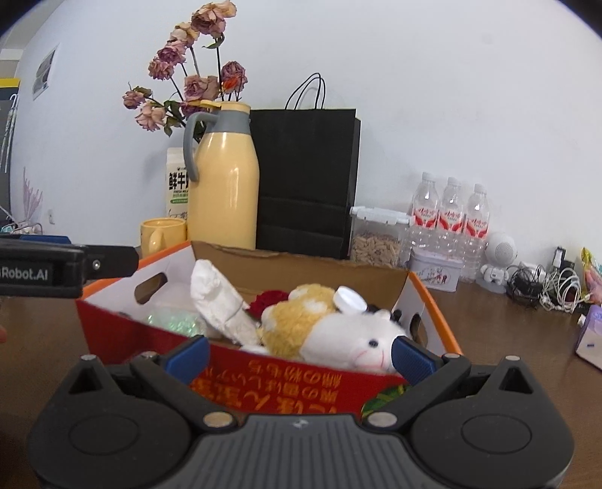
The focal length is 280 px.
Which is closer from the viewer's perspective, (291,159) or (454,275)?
(454,275)

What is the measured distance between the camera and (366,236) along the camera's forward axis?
1.743 ft

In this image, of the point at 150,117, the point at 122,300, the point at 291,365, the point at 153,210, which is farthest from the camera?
the point at 153,210

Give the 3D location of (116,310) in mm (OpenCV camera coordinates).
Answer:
(-193, 40, 242)

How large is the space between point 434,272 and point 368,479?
1.718 feet

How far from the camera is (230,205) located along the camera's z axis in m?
0.476

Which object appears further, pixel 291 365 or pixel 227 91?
pixel 227 91

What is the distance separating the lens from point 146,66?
68.5 cm

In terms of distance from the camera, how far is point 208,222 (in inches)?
18.79

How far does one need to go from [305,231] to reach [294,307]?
1.223 feet

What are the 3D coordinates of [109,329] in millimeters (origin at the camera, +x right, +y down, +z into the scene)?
(-160, 48, 189)

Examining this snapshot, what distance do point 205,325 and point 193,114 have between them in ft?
1.187

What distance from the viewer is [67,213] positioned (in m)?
1.021

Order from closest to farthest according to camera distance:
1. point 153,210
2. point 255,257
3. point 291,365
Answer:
point 291,365, point 255,257, point 153,210

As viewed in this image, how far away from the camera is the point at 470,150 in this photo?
1.698 feet

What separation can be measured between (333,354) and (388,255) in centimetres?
36.7

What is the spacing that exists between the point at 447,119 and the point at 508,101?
0.625ft

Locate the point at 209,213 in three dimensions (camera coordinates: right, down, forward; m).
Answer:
(-0.164, -0.103, 0.472)

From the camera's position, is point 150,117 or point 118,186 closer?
point 150,117

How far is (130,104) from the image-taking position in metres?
0.534

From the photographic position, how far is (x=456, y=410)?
0.054 metres

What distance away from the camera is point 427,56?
47.1 cm

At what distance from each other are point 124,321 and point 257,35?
0.798 meters
